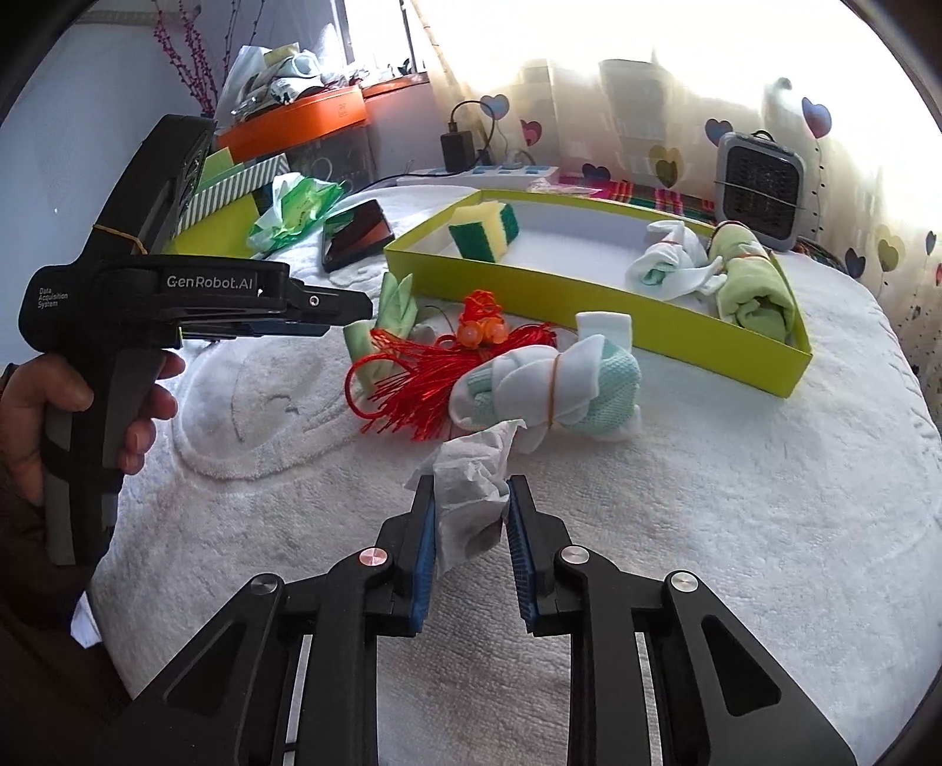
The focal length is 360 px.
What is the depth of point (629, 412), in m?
0.14
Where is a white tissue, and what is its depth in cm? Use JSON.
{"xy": [469, 466], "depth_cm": 10.7}
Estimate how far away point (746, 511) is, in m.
0.12
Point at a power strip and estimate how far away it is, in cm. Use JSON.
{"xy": [486, 177], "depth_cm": 45.6}
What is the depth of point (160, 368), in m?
0.12
